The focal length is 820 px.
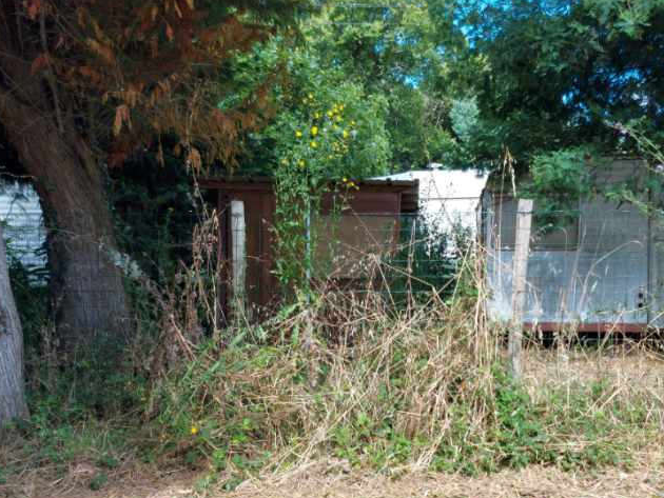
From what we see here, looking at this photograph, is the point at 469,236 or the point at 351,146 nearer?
the point at 469,236

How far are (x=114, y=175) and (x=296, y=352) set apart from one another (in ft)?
13.1

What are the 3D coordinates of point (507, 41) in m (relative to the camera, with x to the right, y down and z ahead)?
(1.77, -2.09, 8.33)

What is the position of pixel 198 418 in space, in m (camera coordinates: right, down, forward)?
(-0.89, 1.13, 5.50)

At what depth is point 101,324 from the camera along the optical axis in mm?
7217

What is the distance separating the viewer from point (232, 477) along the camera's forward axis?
196 inches

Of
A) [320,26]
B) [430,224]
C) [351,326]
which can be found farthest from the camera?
[320,26]

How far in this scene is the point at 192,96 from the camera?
6735mm

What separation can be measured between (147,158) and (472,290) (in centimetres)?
453

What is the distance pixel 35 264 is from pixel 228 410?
10.9 ft

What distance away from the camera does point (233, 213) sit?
6439 millimetres

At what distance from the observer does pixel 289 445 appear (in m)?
5.19

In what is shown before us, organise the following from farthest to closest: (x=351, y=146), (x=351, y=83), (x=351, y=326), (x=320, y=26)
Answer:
1. (x=320, y=26)
2. (x=351, y=83)
3. (x=351, y=146)
4. (x=351, y=326)

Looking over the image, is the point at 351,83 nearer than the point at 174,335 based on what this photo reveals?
No

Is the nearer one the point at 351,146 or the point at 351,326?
the point at 351,326

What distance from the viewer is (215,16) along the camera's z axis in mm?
6166

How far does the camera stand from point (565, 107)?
29.0 ft

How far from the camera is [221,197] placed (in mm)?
9405

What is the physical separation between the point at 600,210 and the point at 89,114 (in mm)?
5827

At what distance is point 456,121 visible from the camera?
82.6 feet

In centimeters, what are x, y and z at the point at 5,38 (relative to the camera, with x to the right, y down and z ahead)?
(-263, -169, 699)

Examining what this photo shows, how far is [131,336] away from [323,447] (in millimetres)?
2398

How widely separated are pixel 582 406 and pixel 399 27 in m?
20.2
